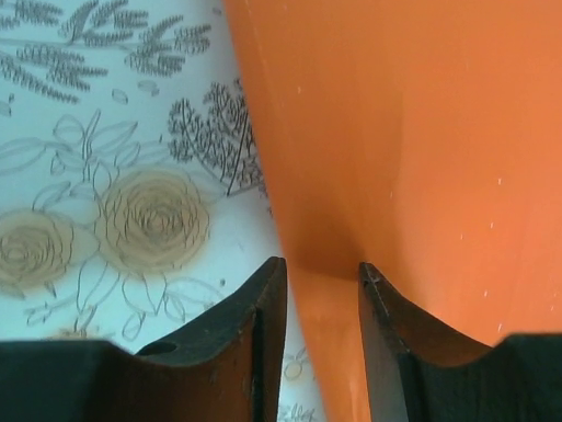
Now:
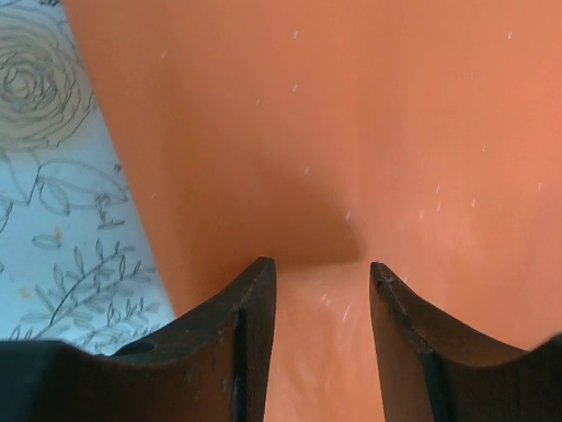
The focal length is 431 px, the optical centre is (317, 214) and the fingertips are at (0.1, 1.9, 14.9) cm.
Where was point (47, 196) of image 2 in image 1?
[170, 308]
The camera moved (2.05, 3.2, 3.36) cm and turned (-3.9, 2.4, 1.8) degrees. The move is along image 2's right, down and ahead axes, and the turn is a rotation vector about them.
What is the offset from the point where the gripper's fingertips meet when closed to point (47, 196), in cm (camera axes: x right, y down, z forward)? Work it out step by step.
Same point in image 1: (170, 308)
Lens distortion: small
Without the rotation = (170, 308) rotated by (3.9, -2.4, -1.8) degrees = (154, 284)
Disparity in x = 154 − 47 = 107 px
Pixels from centre = 154 − 317 = -163 px
Depth = (focal length × move right − pixels from centre × move ahead) / disparity = (431 × 2.05 − (-163) × 3.36) / 107 = (883.55 − (-547.68)) / 107 = 1431.23 / 107 = 13.4 cm
Right of the camera = (x − centre x) × depth / focal length = (47 − 317) × 13.4 / 431 = -8.4 cm
Down from the camera = (y − centre y) × depth / focal length = (196 − 214) × 13.4 / 431 = -0.6 cm
Offset = (right, down, depth) − fingertips = (-8.4, -0.6, 13.4) − (0.1, 1.9, 14.9) = (-8.5, -2.5, -1.5) cm
Is that point where the fingertips would close? no
